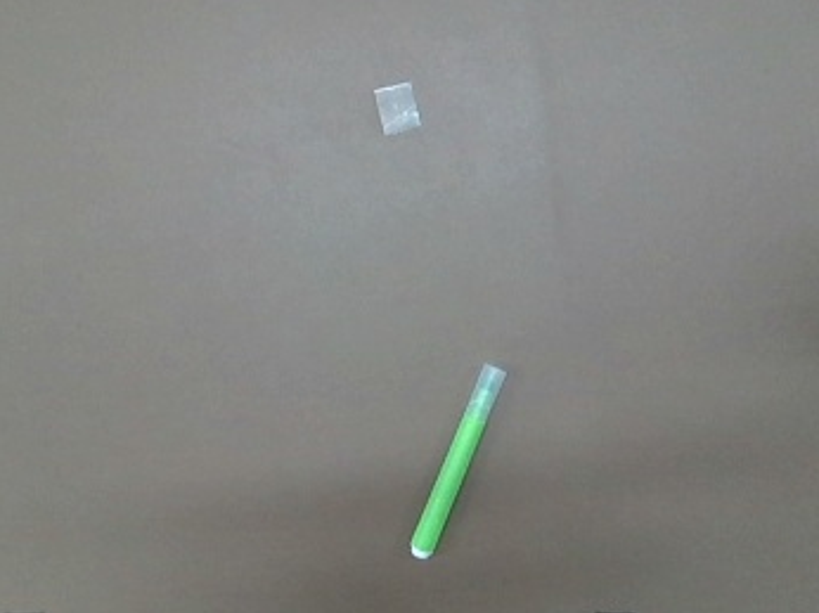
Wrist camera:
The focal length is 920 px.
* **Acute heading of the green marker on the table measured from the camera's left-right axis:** 68 degrees
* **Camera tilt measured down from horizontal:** 87 degrees
